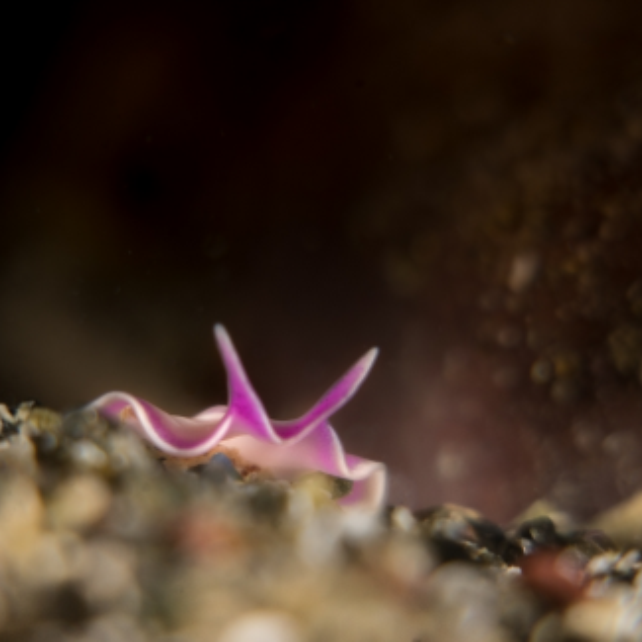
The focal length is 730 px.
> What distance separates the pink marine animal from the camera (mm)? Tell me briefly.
The pink marine animal sits about 37 millimetres away.
